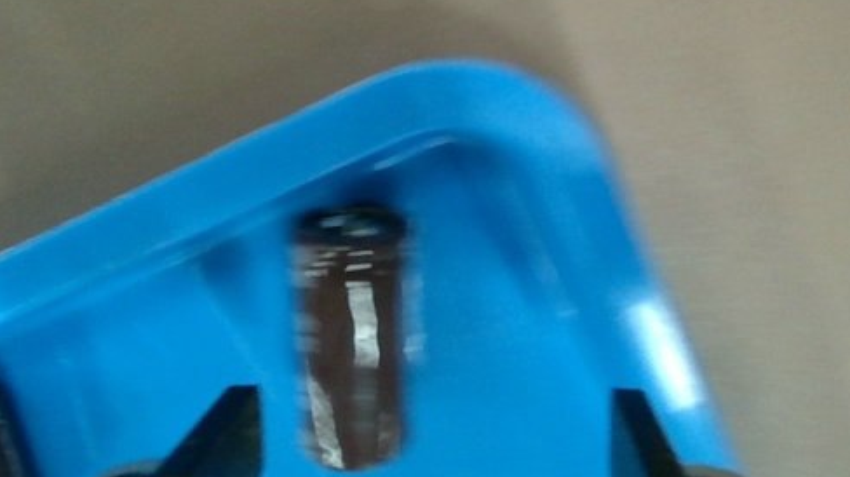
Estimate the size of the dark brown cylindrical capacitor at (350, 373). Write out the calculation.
True span ≈ 6.7 cm
Edges: (350, 209), (350, 469)
Span in pixels = 469 - 209 = 260 px
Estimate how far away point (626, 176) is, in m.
0.177
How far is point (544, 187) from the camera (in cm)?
14.6
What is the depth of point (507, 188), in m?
0.172
